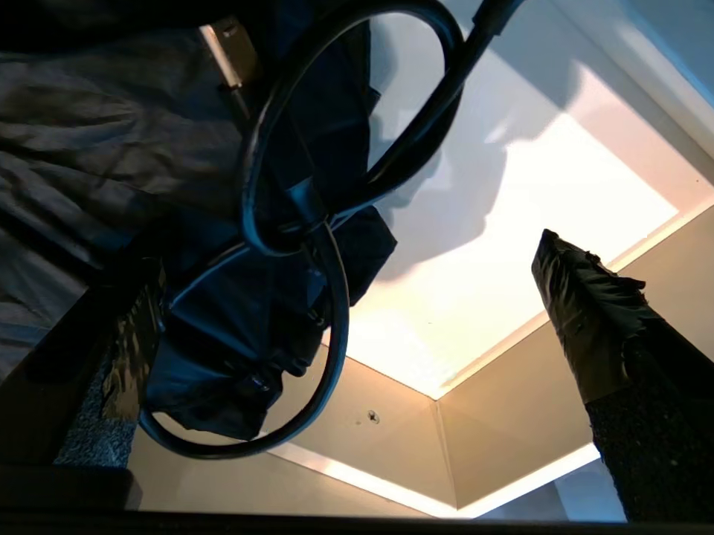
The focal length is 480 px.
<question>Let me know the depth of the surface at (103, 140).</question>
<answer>roughly 0.113 metres</answer>
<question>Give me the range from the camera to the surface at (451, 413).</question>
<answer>roughly 0.280 metres</answer>
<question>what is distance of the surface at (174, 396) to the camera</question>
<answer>roughly 0.155 metres</answer>
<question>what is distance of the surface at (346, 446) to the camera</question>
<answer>roughly 0.232 metres</answer>
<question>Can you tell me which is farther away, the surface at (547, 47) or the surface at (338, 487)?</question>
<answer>the surface at (338, 487)</answer>
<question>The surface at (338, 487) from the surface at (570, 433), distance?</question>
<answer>roughly 0.108 metres</answer>
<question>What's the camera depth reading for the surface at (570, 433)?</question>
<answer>roughly 0.214 metres</answer>
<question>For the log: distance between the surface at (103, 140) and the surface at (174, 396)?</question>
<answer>roughly 0.086 metres</answer>
